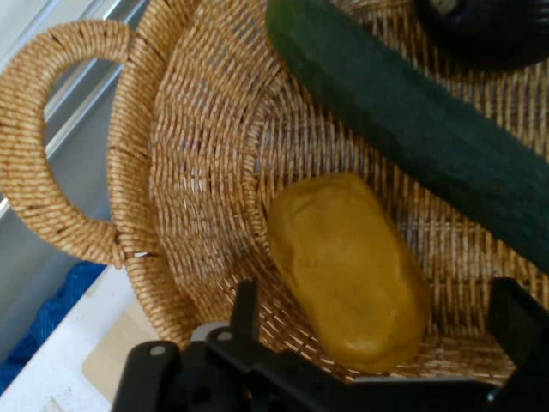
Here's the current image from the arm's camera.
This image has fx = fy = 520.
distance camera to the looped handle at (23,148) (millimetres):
192
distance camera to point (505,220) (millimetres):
210
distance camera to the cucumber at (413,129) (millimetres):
222
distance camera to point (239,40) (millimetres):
273
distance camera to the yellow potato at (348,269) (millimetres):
215
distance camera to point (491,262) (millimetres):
249
